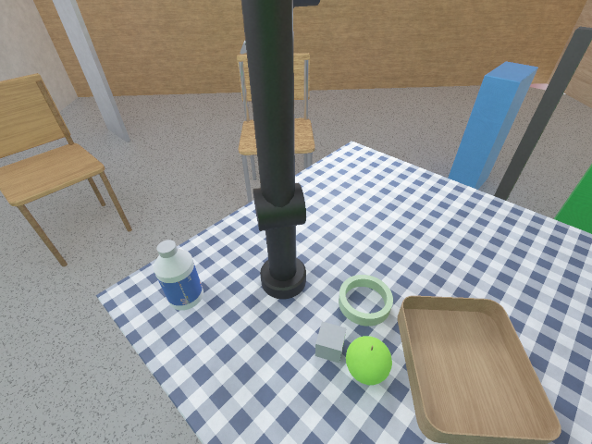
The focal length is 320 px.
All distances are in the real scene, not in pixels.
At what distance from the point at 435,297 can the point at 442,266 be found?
12.8cm

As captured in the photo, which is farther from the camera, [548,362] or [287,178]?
[548,362]

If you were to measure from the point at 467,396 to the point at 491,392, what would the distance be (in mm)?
38

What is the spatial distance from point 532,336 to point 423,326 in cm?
18.4

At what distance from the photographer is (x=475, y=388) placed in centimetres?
49.1

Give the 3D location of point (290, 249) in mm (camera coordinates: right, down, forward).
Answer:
(-9, 47, 559)

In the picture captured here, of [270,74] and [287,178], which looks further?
[287,178]

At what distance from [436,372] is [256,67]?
51.0 centimetres

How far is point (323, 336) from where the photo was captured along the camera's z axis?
0.52m

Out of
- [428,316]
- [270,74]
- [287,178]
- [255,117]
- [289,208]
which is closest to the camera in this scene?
[270,74]

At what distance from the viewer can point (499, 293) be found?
0.62 meters

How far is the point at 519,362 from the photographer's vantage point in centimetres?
50.3

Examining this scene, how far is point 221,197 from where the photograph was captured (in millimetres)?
2246

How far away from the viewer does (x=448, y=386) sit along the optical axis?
0.49 m

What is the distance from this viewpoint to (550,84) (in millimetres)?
1242

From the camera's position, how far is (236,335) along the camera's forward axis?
1.852 ft

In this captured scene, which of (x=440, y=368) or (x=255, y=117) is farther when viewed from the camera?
(x=440, y=368)

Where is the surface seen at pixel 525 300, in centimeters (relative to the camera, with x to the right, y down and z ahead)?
(43.6, 14.8, 61.0)

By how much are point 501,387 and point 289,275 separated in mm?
377

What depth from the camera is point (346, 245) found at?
724 millimetres

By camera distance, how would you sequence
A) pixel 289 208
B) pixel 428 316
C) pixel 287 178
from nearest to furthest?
pixel 287 178 < pixel 289 208 < pixel 428 316

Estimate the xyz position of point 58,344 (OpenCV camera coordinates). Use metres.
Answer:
(-1.067, 0.551, 1.447)

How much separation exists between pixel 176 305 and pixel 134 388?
3.204 ft
